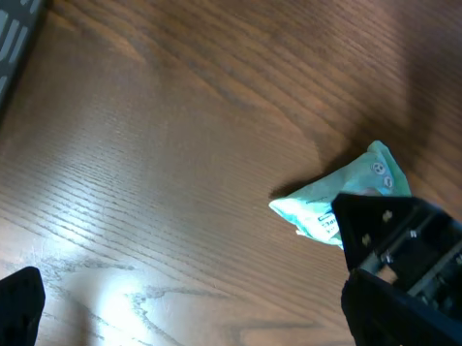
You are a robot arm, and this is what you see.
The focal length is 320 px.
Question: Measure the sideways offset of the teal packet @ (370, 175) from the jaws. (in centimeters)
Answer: Looks like 16.3 cm to the right.

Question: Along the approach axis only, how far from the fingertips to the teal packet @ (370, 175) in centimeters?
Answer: Approximately 18.5 cm.

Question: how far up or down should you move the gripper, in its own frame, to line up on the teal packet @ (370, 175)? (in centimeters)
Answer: Shift 5.3 cm down.

